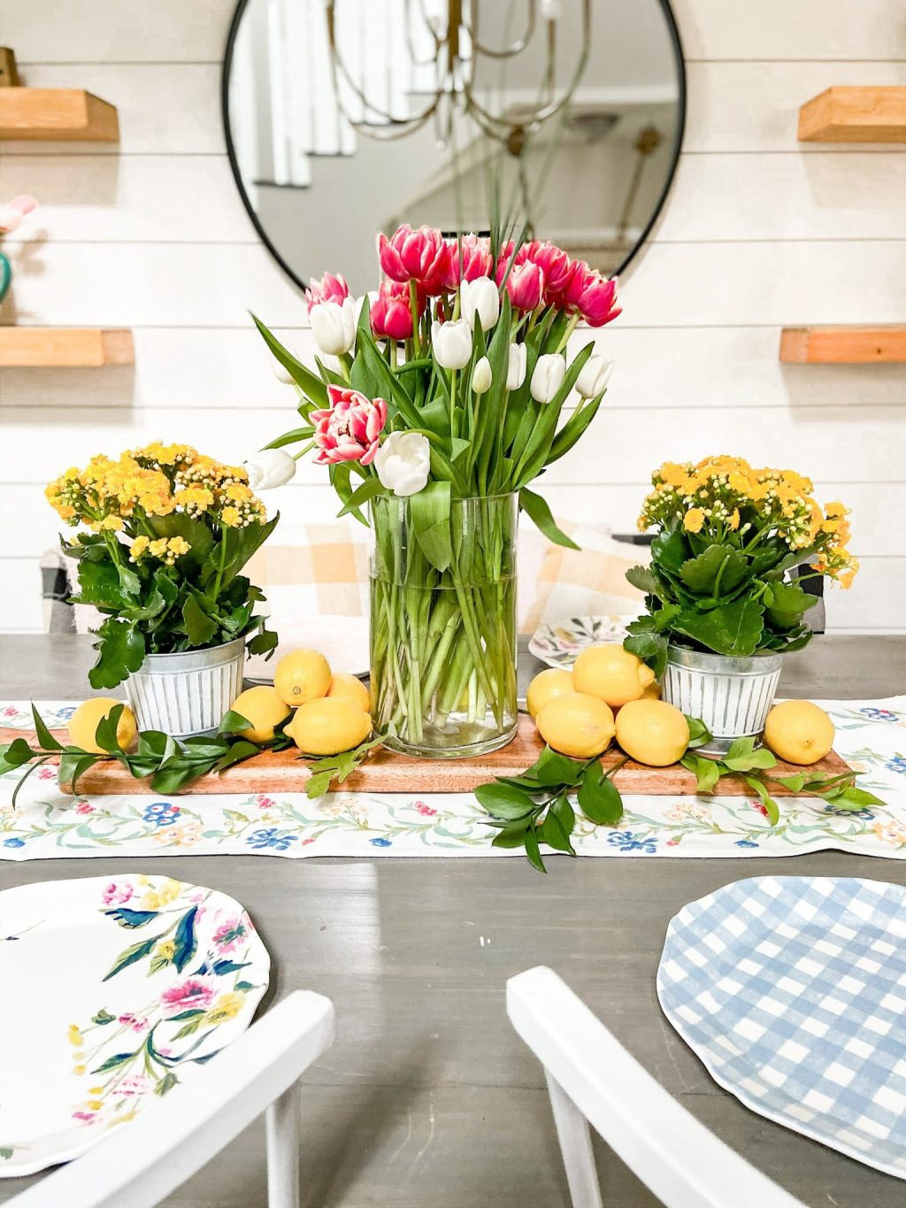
For this image, determine the depth of the pile of lemons at (x=267, y=708). Measure in m.
1.37 m
How far is the tulip bouquet from me, looking through this camera (m)?
1.26 m
Need to know the nearer one: the spot at pixel (x=274, y=850) or the floral patterned plate at (x=576, y=637).
The spot at pixel (x=274, y=850)
Estimate the camera's range to the green leafy sprig at (x=763, y=778). Measure in m.
1.32 m
distance camera the glass cylinder vase
Measure in m.
1.32 m
Along the viewing direction, how far away is the spot at pixel (x=194, y=929) (m)?
1.08 m
Estimate how far the pile of lemons at (x=267, y=708) lies from the tulip bouquet at (x=449, y=454) in the physical scene. Measure in m.
0.31 m
